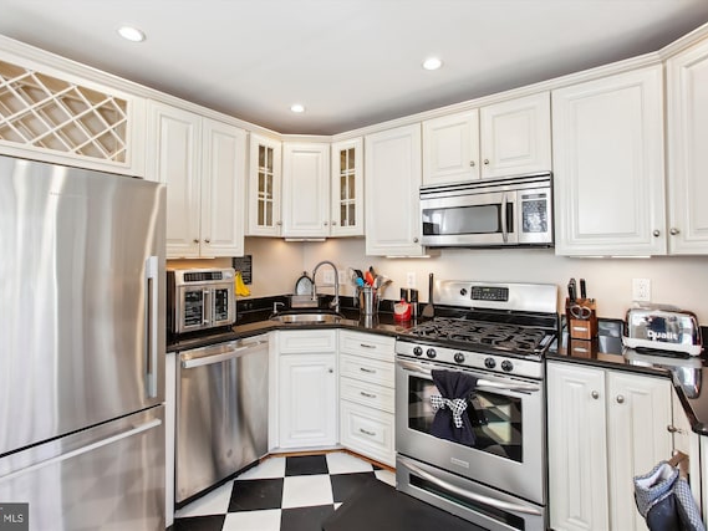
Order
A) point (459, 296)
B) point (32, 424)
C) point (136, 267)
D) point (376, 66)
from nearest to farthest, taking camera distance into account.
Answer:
point (32, 424)
point (136, 267)
point (376, 66)
point (459, 296)

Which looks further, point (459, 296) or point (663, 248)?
point (459, 296)

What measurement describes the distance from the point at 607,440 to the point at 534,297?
910 millimetres

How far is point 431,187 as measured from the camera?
2511 mm

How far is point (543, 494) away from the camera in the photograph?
1813mm

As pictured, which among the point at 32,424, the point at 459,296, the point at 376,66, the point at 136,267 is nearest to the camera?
the point at 32,424

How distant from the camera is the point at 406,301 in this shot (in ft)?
9.56

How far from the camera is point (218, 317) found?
2335mm

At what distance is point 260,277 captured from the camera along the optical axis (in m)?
3.13

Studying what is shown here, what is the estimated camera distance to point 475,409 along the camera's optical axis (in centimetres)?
199

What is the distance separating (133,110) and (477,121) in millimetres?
2015

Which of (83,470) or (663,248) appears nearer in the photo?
(83,470)

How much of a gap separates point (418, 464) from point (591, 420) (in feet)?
3.11

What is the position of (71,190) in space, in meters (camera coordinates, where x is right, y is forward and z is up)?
(-1.13, 1.44, 0.30)

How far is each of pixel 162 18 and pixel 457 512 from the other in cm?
284

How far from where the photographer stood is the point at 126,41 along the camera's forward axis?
180 cm

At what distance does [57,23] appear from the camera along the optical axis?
1.64m

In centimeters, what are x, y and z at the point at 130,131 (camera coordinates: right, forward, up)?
(-124, 201, 74)

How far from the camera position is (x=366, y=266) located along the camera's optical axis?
3.17 metres

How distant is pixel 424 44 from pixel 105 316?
6.49ft

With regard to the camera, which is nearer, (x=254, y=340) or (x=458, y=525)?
(x=458, y=525)

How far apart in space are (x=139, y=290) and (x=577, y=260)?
243 cm

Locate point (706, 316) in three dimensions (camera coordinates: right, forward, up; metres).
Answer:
(1.79, 1.96, -0.26)
